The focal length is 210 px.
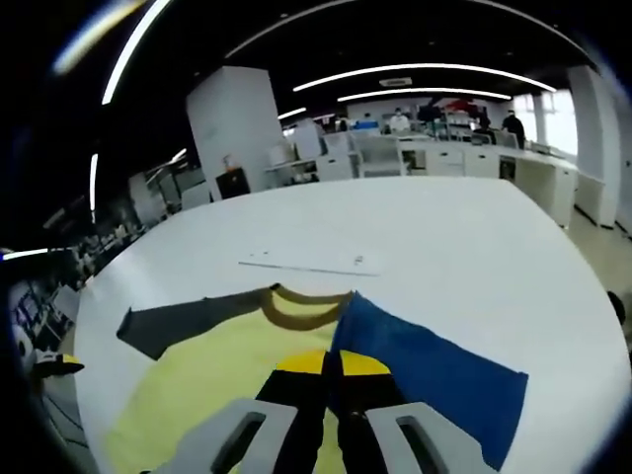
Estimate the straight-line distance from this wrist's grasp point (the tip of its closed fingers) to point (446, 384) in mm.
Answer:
113

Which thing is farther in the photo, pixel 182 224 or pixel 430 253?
pixel 182 224

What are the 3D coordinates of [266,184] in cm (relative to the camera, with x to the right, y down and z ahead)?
(-88.9, -101.9, 284.4)

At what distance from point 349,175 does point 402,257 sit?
6.590ft

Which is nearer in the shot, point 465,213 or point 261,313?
point 261,313

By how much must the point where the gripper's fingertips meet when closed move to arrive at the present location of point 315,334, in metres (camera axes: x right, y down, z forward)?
(-0.025, 0.035, 0.097)

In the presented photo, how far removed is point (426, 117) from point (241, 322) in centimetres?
584.3

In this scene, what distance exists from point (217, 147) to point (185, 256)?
274.1 centimetres

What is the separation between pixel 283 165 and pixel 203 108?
1802 mm

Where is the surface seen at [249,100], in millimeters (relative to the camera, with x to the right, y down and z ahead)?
(-1215, -2402, 2452)

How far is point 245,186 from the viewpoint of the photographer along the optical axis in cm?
250.6

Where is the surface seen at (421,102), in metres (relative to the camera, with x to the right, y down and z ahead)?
(2.382, -3.860, 3.892)

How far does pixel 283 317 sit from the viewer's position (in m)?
0.256

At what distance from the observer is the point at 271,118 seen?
2.869m

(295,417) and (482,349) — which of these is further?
(482,349)

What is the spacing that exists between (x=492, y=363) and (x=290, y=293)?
269mm

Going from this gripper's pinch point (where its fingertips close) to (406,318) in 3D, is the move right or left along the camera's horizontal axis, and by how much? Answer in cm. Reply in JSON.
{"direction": "right", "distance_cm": 7.9}

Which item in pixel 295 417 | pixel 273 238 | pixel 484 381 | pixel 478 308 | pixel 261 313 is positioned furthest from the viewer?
pixel 273 238

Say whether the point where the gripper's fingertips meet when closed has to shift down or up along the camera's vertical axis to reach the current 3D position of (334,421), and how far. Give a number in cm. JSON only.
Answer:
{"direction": "down", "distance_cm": 8.4}

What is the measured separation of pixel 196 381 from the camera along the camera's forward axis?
0.596ft

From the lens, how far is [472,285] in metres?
0.225

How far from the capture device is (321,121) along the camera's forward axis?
4.436 m

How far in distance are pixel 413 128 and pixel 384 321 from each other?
559.7cm

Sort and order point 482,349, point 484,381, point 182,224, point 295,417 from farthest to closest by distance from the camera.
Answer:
point 182,224
point 482,349
point 484,381
point 295,417

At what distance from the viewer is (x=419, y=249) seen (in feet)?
1.044

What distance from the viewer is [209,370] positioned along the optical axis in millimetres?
196

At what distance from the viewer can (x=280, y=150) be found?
2.317 metres
